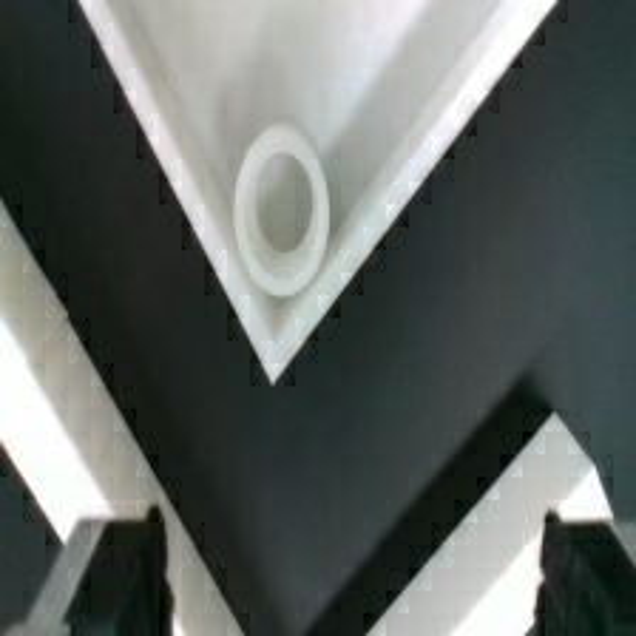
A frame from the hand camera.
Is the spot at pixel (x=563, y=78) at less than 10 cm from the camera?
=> No.
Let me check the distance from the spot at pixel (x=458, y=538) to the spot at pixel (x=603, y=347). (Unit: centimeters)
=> 8.0 cm.
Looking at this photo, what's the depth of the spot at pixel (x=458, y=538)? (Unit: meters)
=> 0.205 m.
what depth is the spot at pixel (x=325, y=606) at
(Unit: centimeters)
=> 21.3 cm.
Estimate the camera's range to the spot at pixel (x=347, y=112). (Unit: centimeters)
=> 17.7 cm.
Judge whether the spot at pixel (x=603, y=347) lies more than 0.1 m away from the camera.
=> Yes.
